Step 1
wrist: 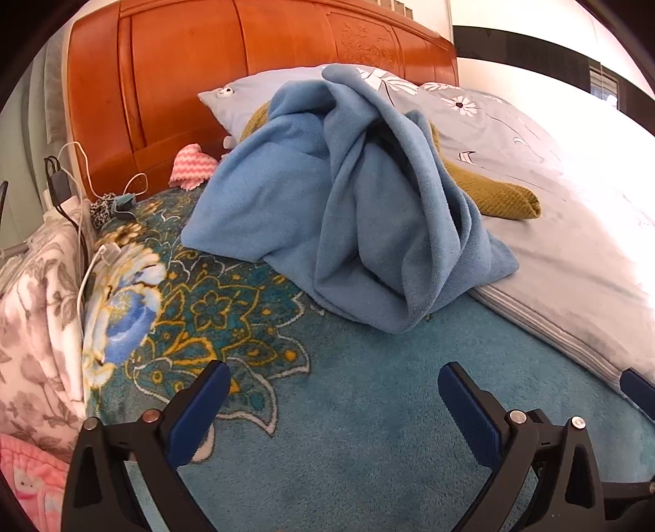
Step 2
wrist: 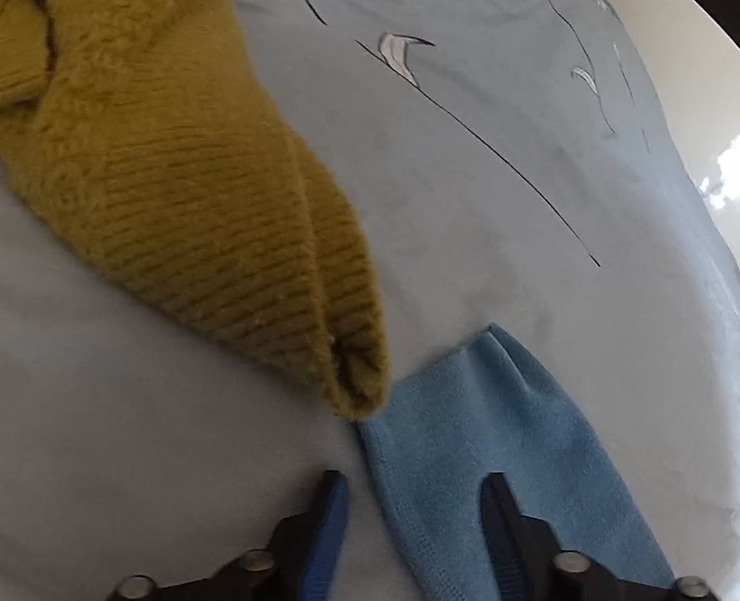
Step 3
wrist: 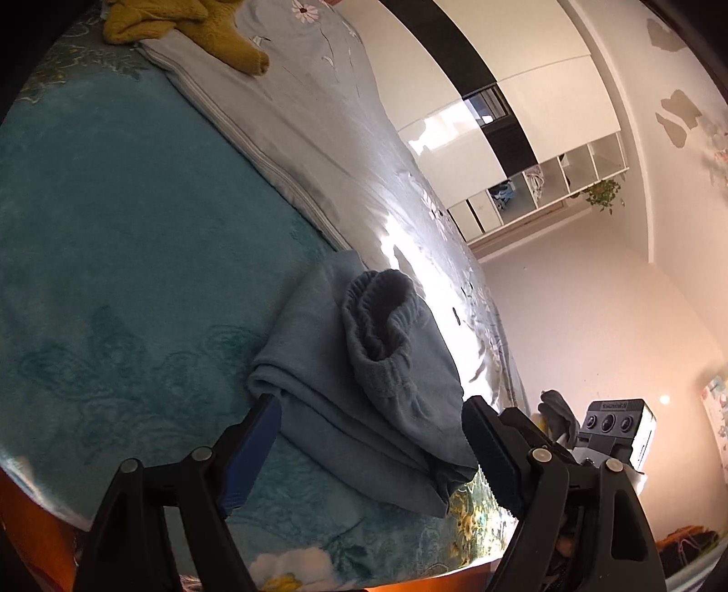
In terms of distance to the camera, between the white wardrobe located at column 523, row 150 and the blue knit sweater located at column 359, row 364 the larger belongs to the white wardrobe.
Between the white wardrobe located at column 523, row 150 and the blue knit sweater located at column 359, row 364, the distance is 2099 mm.
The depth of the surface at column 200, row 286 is 152 mm.
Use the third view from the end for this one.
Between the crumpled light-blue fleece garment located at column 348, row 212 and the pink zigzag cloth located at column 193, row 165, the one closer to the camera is the crumpled light-blue fleece garment.
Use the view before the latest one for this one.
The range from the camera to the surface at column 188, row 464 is 107 mm.
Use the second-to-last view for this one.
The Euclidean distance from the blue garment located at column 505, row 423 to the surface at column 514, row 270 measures 103 mm.
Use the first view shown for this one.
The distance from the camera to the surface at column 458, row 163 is 386 mm.
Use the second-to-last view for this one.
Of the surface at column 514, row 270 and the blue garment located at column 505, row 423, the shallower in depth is the blue garment located at column 505, row 423.
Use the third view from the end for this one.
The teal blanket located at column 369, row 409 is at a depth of 114 mm.
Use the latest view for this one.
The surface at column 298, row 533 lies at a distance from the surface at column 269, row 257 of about 207 mm.
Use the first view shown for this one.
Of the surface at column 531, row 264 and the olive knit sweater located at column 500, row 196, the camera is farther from the olive knit sweater located at column 500, row 196.
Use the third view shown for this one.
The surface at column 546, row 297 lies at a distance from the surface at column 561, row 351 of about 716 mm.
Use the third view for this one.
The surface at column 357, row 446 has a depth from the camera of 187 mm.
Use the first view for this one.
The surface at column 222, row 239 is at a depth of 186 mm.
